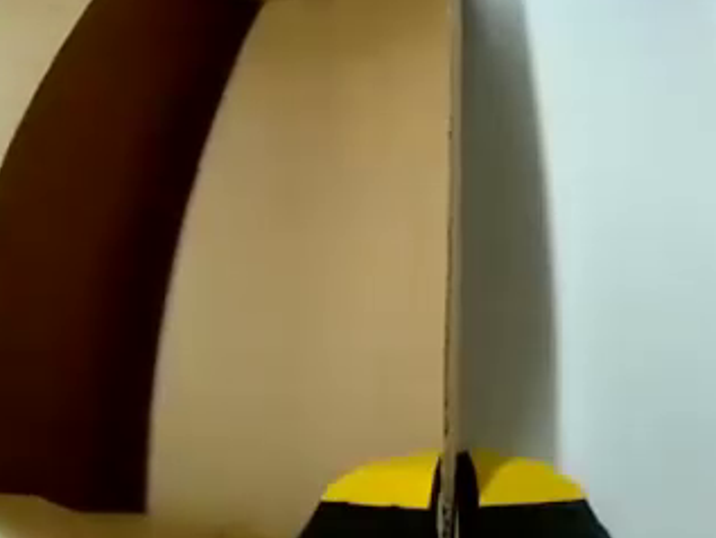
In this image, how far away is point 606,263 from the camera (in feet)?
0.516

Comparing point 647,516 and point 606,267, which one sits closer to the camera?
point 647,516

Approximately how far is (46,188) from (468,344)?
0.167 metres

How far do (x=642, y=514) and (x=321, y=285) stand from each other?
143mm

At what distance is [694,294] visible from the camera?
5.64 inches

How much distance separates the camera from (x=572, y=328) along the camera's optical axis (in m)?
0.153

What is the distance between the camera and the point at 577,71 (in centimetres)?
19.0

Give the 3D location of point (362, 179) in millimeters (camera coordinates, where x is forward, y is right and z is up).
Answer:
(190, 1, 36)

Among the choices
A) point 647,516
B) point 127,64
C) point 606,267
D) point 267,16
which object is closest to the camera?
point 647,516

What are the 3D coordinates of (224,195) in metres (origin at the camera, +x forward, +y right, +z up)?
(0.206, -0.061, 0.032)

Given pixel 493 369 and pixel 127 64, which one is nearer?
pixel 493 369

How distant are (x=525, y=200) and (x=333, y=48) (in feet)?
0.413

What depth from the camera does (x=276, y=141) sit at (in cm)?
20.9

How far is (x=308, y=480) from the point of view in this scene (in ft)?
0.508

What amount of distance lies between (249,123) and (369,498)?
0.184m

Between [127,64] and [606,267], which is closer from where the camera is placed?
[606,267]

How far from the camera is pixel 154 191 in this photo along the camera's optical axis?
20.8 cm

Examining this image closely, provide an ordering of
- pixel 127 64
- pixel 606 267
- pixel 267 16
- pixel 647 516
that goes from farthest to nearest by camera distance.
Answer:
pixel 267 16 > pixel 127 64 > pixel 606 267 > pixel 647 516

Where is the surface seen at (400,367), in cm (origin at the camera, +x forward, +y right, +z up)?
(16.0, 1.4, -3.4)

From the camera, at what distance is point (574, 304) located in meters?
0.156

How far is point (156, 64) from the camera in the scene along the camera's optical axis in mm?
201

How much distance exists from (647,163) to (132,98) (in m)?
0.227

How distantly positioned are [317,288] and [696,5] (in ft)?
0.846
